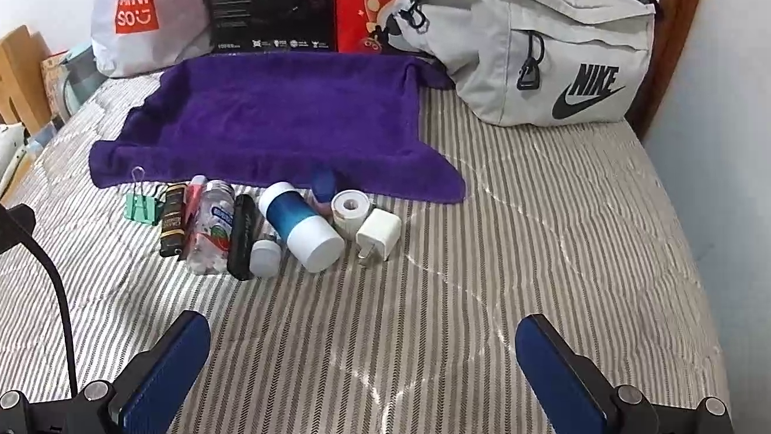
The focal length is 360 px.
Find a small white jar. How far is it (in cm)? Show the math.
Location: (266, 258)
Edge pixels: (263, 278), (268, 240)
Apparent size = √((268 − 263)² + (278 − 240)²) = 38 px
Real size ≈ 3.0 cm
Depth = focal length × real size / apparent size = 360 × 3.0 / 38 = 28.4 cm
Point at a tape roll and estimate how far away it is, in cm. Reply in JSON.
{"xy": [351, 212], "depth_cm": 28.0}
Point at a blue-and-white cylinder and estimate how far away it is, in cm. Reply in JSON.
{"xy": [302, 230], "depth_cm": 26.1}
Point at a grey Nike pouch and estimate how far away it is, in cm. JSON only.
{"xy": [531, 48], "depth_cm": 32.3}
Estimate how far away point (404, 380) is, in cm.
22.1
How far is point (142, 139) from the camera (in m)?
0.36
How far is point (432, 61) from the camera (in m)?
0.49
